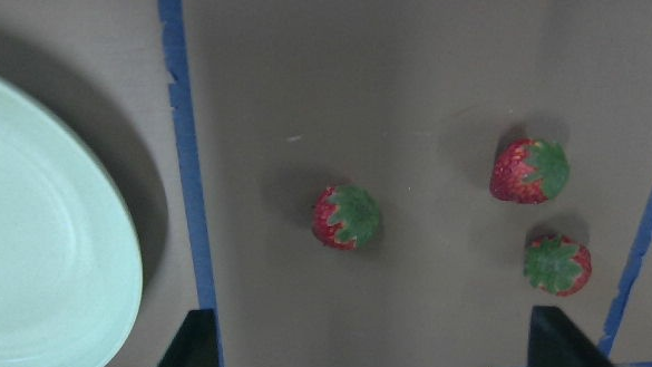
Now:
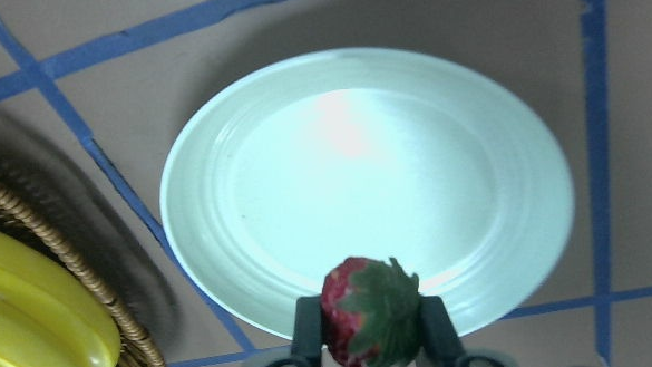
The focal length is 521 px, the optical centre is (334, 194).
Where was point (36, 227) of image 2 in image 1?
out of view
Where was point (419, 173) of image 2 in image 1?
[7, 203]
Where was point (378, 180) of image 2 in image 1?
out of view
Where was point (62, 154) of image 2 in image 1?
out of view
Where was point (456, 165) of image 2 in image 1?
[44, 203]
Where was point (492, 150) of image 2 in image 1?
[75, 193]
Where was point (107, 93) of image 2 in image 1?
out of view
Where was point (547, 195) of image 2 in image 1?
[125, 251]
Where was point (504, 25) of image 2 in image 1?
[88, 73]
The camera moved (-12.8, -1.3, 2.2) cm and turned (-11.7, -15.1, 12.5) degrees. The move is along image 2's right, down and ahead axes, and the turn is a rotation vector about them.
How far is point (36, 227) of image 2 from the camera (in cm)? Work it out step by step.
Match in image 1: out of view, so can't triangulate
Depth: about 24.4 cm
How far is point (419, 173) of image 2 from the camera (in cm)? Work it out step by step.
Match in image 1: (7, 203)
Lens distortion: small
With the camera's turn undone = (7, 203) rotated by (11.7, 15.1, -12.5) degrees = (170, 150)
Parallax in x = 170 - 419 = -249 px
Pixels from centre = 170 - 334 = -164 px
Depth = (focal length * move right - pixels from centre * move ahead) / parallax = (521 * (-12.8) - (-164) * 2.2) / (-249) = (-6668.8 - (-360.8)) / (-249) = -6308 / (-249) = 25.3 cm
